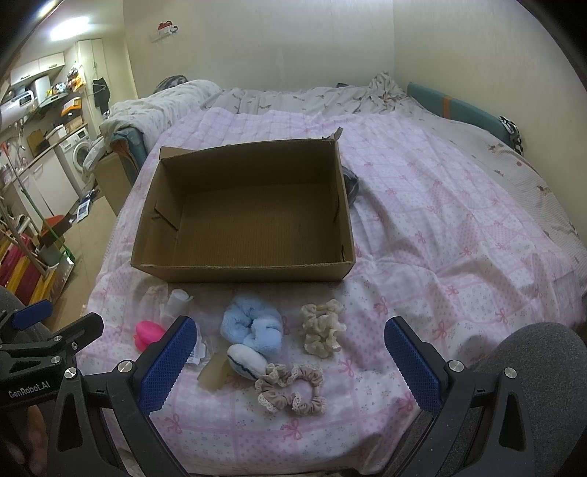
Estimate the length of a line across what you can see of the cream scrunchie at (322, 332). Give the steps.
Physical span ≈ 4.6 cm
Edge pixels: (304, 331), (346, 327)
Span in the image = √((346 − 304)² + (331 − 327)²) = 42 px
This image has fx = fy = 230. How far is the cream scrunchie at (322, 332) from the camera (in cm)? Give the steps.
Distance from the camera = focal length × physical span ÷ span in the image = 230 × 4.6 ÷ 42 = 25.2 cm
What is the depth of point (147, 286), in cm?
30.7
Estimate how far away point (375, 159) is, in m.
0.53
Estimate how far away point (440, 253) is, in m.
0.31
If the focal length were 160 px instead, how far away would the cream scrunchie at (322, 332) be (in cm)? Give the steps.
Distance from the camera = focal length × physical span ÷ span in the image = 160 × 4.6 ÷ 42 = 17.5 cm
